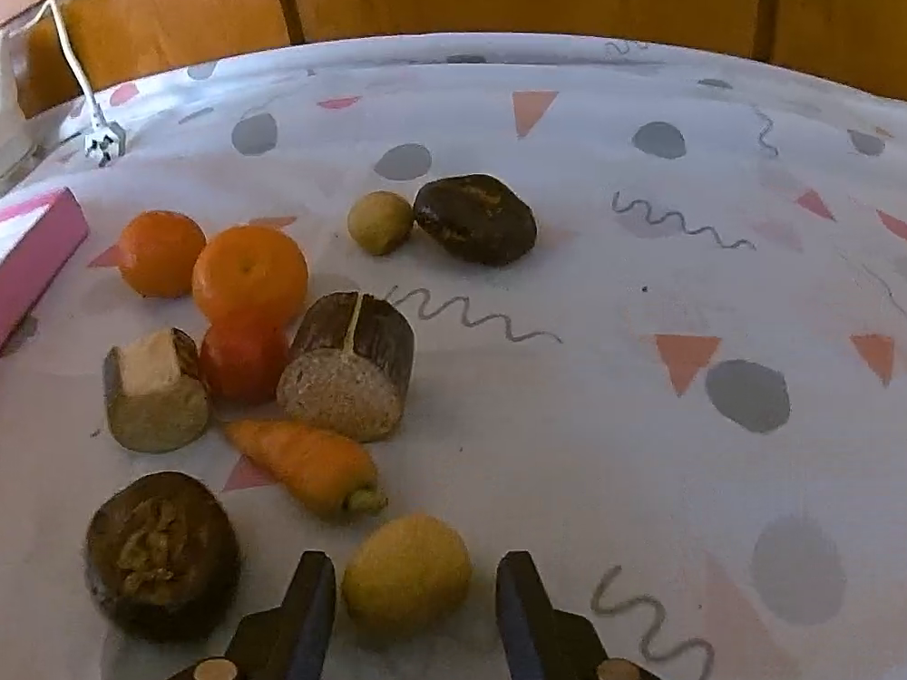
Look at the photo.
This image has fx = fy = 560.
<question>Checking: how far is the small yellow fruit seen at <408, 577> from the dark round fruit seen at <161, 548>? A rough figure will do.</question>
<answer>Around 2 in.</answer>
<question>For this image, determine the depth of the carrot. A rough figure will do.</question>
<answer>I'd estimate 5 in.</answer>
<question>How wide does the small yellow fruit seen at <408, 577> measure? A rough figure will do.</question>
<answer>Around 1 in, I'd say.</answer>
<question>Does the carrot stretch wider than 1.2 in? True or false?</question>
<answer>false</answer>
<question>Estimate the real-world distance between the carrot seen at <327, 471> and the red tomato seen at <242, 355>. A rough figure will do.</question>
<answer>I'd say 2 in.</answer>
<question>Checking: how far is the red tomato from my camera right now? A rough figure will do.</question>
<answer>The depth is 6 in.</answer>
